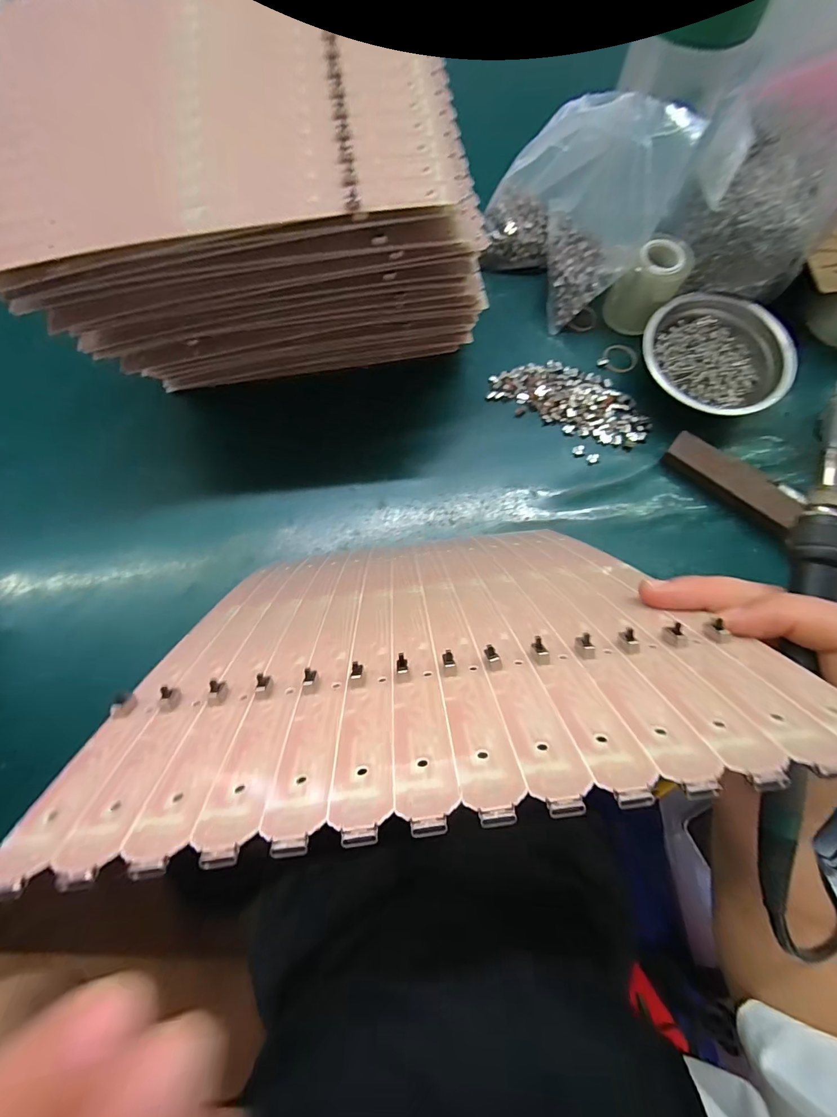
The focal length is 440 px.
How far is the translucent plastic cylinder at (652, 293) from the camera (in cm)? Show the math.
Endpoints: (682, 241), (612, 330)
Physical size ~ 10.9 cm
Apparent size = sqrt((682 - 612)**2 + (330 - 241)**2) = 113 px
Distance from the camera = focal length * physical size / apparent size = 440 * 10.9 / 113 = 42.4 cm
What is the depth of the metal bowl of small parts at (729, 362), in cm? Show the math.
Endpoints: (641, 354), (797, 354)
Physical size ~ 14.6 cm
Apparent size = 797 - 641 = 156 px
Distance from the camera = focal length * physical size / apparent size = 440 * 14.6 / 156 = 41.2 cm
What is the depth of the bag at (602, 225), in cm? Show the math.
Endpoints: (705, 123), (547, 323)
Physical size ~ 23.0 cm
Apparent size = sqrt((705 - 547)**2 + (323 - 123)**2) = 255 px
Distance from the camera = focal length * physical size / apparent size = 440 * 23.0 / 255 = 39.7 cm
